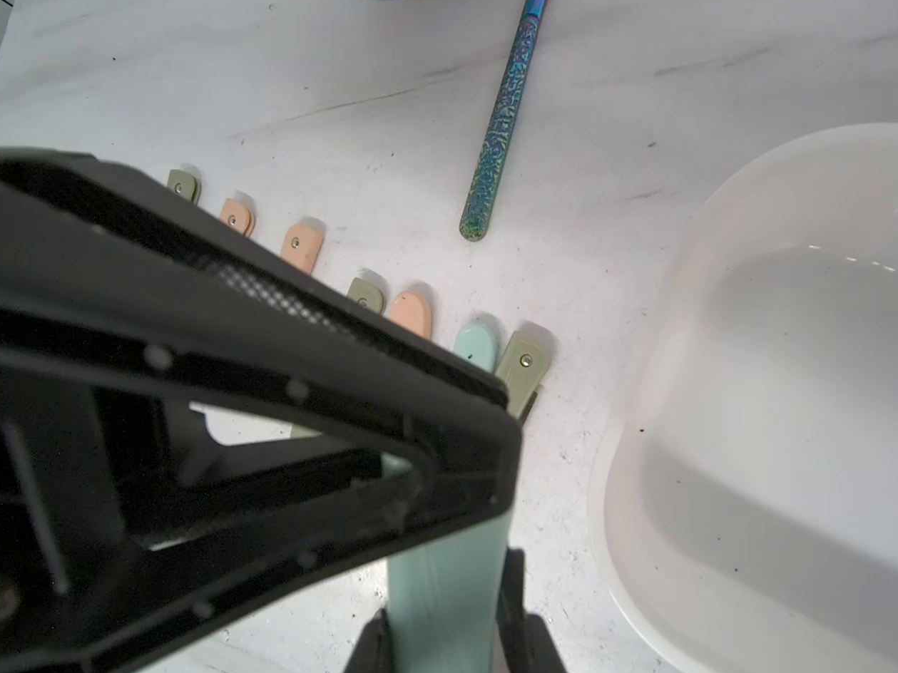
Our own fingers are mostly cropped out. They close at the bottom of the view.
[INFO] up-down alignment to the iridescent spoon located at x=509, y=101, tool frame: 3.7 inches up.
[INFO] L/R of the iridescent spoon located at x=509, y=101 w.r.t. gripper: Right.
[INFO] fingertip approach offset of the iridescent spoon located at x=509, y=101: 8.3 inches.
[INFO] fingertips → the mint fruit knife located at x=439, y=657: 0.4 inches.
